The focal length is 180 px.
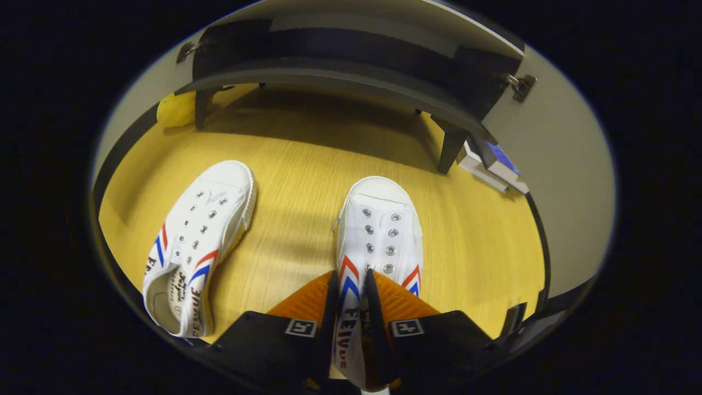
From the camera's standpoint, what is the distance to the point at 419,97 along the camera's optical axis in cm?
16.6

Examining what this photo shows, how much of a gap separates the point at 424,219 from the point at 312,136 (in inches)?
8.51

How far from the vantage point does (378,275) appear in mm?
127

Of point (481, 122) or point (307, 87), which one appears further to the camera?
point (307, 87)

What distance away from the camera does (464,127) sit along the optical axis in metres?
0.18

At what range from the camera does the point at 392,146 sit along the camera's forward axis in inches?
11.44

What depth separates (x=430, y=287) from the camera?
0.16 m

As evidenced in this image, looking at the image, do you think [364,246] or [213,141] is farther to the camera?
[213,141]

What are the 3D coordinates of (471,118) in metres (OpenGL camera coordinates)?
(0.176, 0.139, -0.184)

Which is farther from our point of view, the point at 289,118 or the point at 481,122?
the point at 289,118

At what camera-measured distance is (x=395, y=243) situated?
15.1 cm

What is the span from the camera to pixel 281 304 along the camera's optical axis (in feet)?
0.28

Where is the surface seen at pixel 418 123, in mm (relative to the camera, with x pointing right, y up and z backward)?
(172, 229, -386)

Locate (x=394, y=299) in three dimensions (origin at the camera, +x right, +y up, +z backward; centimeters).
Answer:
(2.8, -7.3, -9.6)

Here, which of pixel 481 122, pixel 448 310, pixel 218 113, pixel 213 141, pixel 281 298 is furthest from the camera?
pixel 218 113

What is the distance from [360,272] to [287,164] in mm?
171

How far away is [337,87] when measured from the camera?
15.8cm

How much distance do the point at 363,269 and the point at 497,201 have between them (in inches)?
14.31

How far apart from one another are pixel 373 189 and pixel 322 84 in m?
0.15

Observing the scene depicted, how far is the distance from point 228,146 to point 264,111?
0.12m

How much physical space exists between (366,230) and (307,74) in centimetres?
20.3

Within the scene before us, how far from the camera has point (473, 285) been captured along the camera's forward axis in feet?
0.57

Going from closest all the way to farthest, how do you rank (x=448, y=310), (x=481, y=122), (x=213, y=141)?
(x=448, y=310) < (x=481, y=122) < (x=213, y=141)
